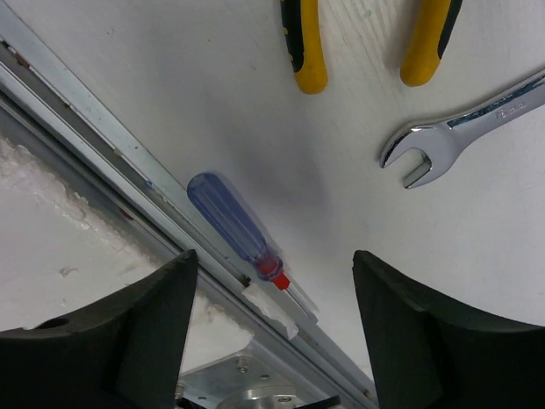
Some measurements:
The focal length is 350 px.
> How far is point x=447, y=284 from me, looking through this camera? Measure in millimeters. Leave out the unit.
223
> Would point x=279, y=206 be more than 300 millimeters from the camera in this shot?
nope
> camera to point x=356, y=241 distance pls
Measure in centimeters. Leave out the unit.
19.1
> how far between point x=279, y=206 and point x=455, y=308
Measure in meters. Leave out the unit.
0.102
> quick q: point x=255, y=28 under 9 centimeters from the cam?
nope
